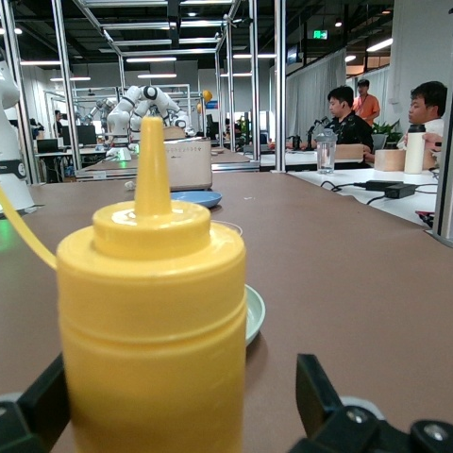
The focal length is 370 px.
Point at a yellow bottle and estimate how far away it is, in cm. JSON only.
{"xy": [152, 277], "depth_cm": 9.2}
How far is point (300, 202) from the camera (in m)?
1.015
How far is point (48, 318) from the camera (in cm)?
41.5
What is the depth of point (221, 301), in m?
0.101
